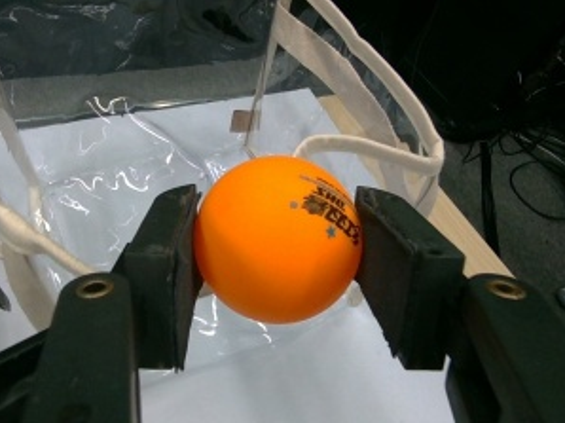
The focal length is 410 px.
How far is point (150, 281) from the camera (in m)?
0.071
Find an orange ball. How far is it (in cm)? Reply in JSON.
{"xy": [277, 251], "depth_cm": 8.4}
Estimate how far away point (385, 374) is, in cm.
33.3
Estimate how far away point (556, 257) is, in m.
1.288
